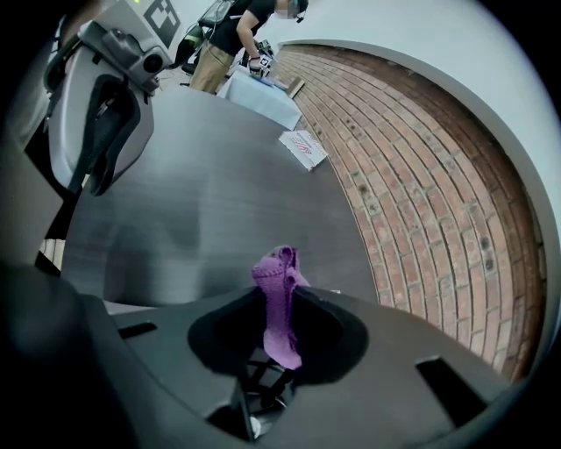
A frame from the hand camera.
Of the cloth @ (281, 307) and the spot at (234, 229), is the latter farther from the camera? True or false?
true
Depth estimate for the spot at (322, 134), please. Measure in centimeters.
75.0 centimeters
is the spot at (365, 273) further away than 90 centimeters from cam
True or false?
false
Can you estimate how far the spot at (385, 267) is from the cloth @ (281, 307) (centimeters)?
54.4 centimeters
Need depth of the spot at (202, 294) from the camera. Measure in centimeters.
15.3 centimeters
